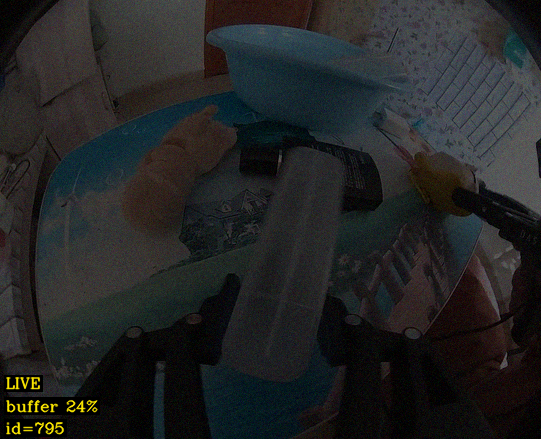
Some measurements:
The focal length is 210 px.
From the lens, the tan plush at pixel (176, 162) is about 0.119 metres away.
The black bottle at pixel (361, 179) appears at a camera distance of 0.155 metres.
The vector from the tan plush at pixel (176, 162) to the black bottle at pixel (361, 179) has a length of 0.139 metres.
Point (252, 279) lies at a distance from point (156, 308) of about 0.076 metres.
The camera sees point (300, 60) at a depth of 0.110 metres.
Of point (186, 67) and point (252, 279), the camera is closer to point (252, 279).
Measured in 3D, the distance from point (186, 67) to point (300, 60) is 1.601 metres.
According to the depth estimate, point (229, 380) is 0.097 metres from the camera.
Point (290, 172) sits 0.113 metres from the camera.
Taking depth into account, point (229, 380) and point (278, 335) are 0.058 metres apart.
